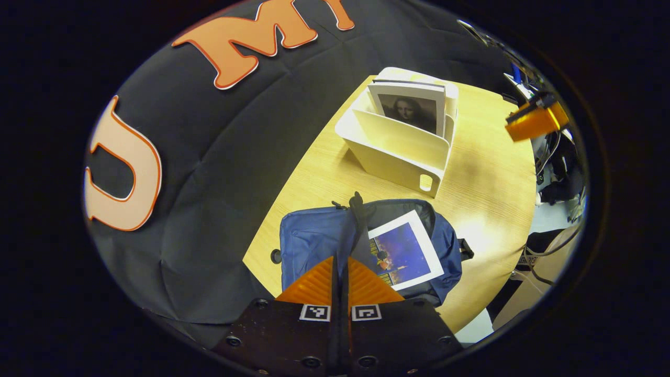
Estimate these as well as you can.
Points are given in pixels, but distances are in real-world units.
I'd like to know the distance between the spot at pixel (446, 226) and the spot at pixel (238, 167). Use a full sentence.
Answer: From the spot at pixel (446, 226) to the spot at pixel (238, 167) it is 0.532 meters.
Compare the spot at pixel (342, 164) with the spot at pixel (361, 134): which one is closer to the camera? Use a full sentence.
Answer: Weighing the spot at pixel (342, 164) against the spot at pixel (361, 134) for camera distance, the nearer is the spot at pixel (361, 134).
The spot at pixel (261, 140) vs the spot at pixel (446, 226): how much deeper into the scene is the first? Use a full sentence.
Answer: Taking the spot at pixel (446, 226) as the reference, the spot at pixel (261, 140) is farther away by 0.117 meters.
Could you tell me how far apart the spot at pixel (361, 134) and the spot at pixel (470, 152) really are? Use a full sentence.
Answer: Going straight from the spot at pixel (361, 134) to the spot at pixel (470, 152) covers 0.333 meters.
